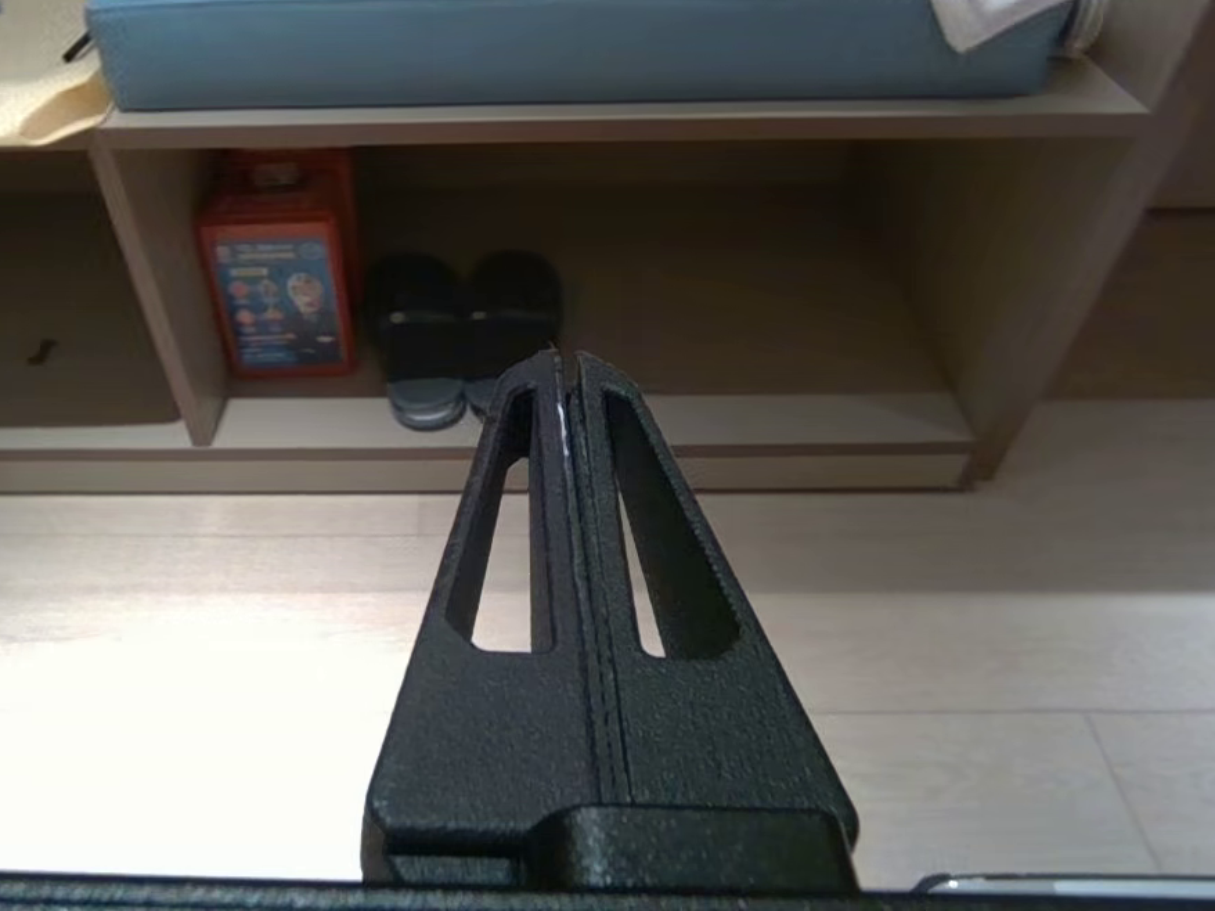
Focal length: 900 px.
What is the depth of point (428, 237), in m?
1.18
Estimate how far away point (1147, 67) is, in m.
0.66
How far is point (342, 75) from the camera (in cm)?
66.7
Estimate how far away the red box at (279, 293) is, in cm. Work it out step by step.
Physical size ~ 19.8 cm
Endpoints: (267, 189), (289, 375)
Size in pixels = sqrt((289 - 267)**2 + (375 - 189)**2) = 187 px
Distance = focal length * physical size / size in pixels = 900 * 19.8 / 187 = 95.3 cm
